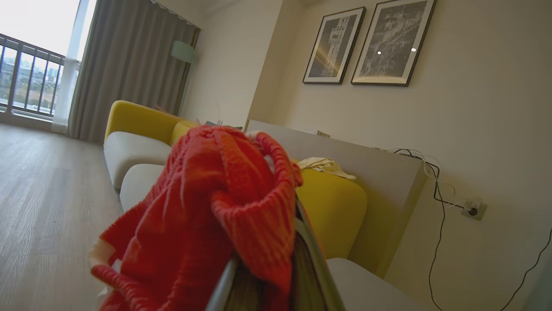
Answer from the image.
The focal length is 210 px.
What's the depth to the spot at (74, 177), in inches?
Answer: Its depth is about 61.1 inches.
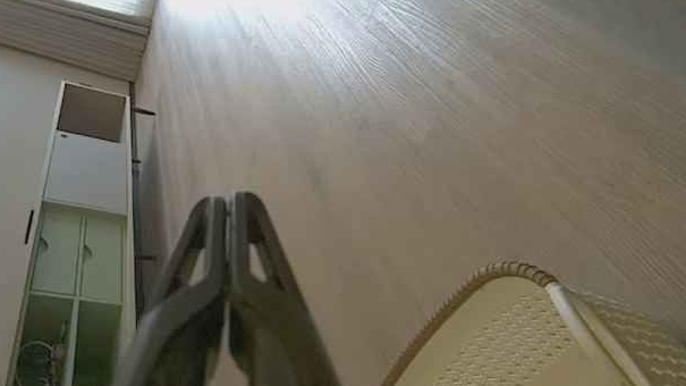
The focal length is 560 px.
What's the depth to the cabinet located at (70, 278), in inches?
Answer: Its depth is about 62.7 inches.
